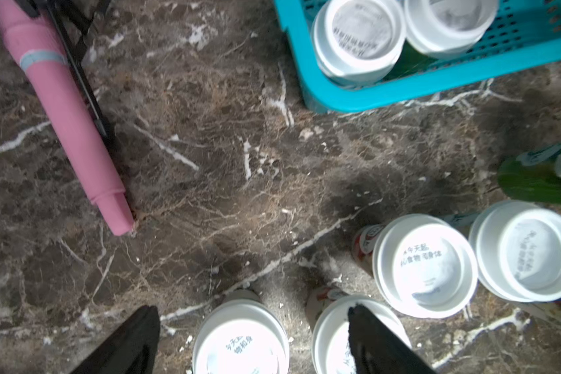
* **fingertips to the pink slim bottle seen at x=70, y=116:** 9.3 in.
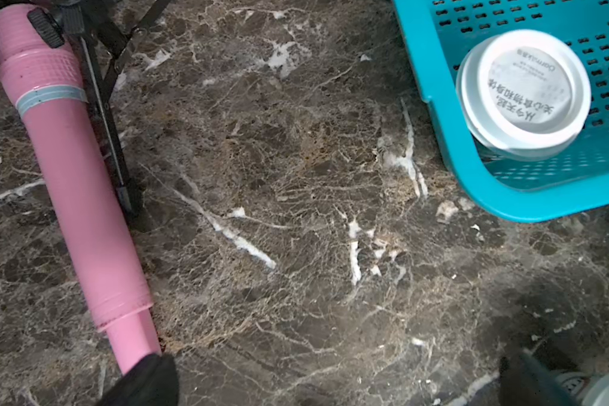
* **fingertips to the pink slim bottle seen at x=70, y=166:** 8.7 in.
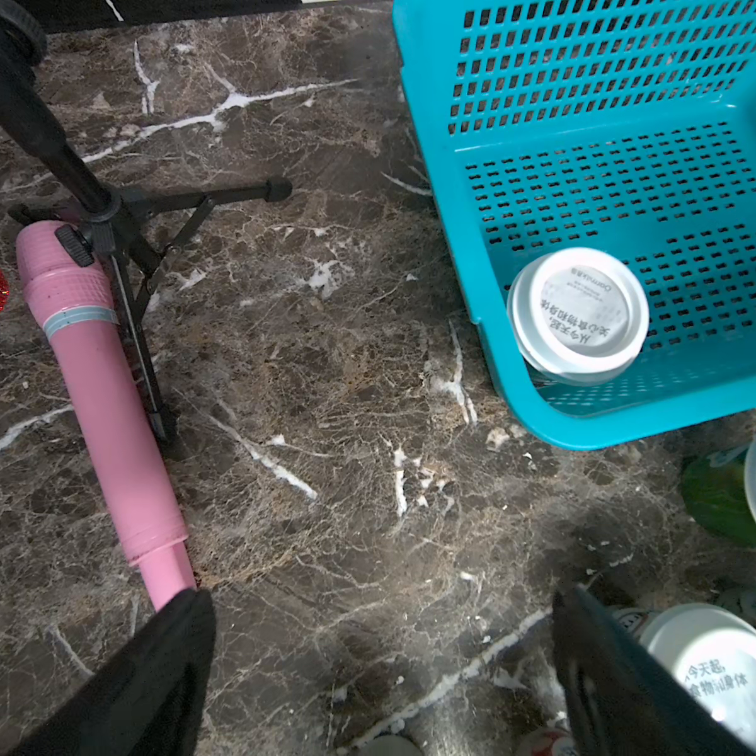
* **fingertips to the pink slim bottle seen at x=103, y=405:** 8.5 in.
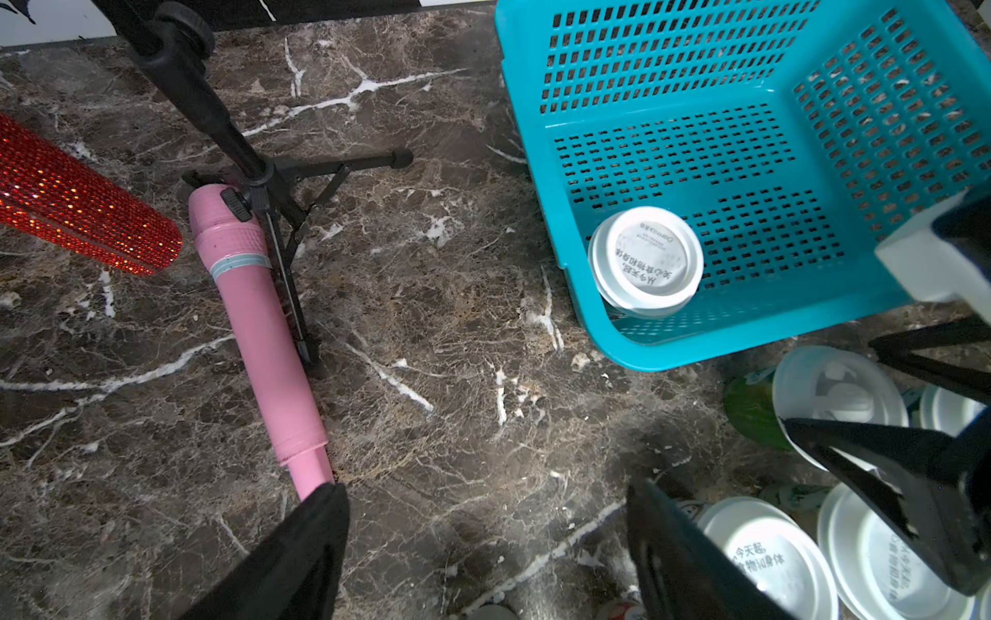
* **fingertips to the slim pink bottle seen at x=258, y=322:** 8.7 in.
